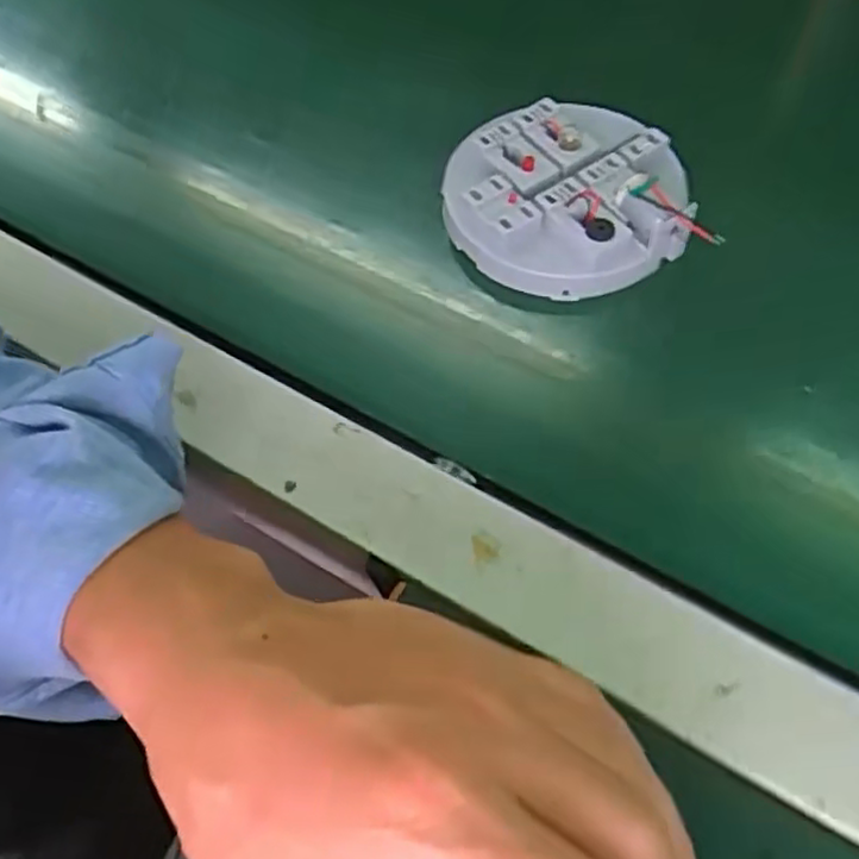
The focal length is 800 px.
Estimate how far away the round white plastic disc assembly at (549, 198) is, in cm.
34.6
